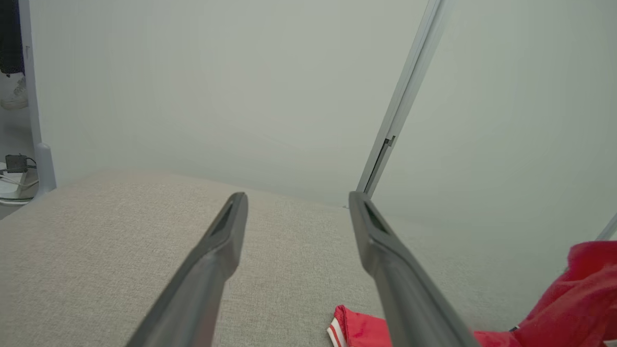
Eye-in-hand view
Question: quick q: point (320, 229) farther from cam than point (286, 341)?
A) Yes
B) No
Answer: A

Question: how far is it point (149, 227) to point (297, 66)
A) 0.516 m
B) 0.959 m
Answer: A

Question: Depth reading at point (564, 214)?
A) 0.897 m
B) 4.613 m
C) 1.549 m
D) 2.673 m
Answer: A

